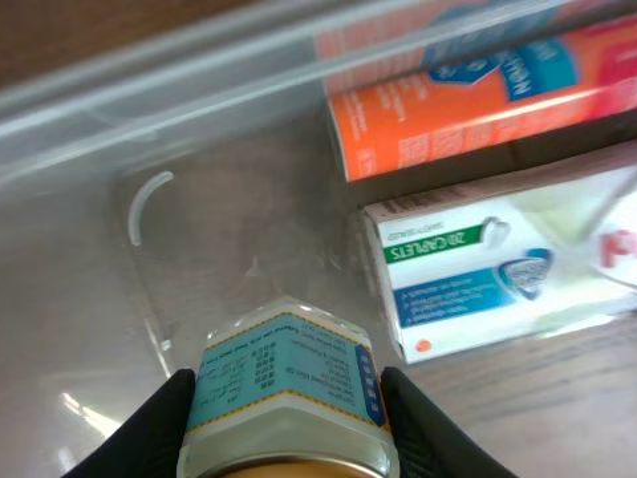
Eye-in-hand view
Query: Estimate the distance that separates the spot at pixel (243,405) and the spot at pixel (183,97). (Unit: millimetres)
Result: Approx. 119 millimetres
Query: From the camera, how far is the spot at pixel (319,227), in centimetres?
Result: Approx. 16.8 centimetres
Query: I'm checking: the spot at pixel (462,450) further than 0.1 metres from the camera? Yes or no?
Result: No
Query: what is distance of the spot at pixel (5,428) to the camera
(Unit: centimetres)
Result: Approx. 18.3 centimetres
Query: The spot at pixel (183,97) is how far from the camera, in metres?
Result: Approx. 0.154 metres
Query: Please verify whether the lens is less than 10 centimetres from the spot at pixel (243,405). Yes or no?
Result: Yes
